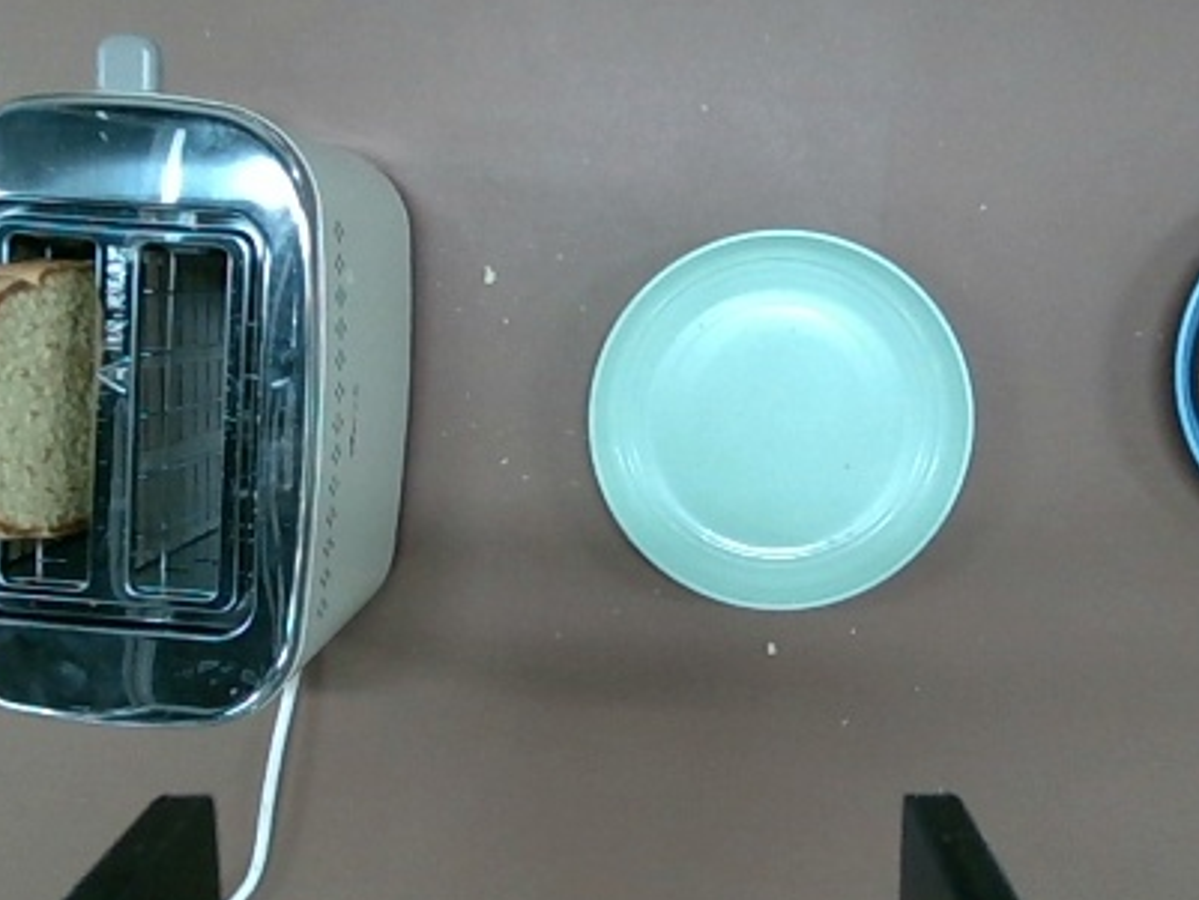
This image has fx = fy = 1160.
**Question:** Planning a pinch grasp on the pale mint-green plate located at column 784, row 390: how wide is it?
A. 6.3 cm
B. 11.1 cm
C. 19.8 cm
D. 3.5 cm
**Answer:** C

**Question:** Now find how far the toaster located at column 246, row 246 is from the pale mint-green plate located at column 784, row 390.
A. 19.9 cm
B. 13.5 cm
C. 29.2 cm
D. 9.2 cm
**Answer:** C

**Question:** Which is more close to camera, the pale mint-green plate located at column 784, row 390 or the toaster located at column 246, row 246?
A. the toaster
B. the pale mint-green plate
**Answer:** A

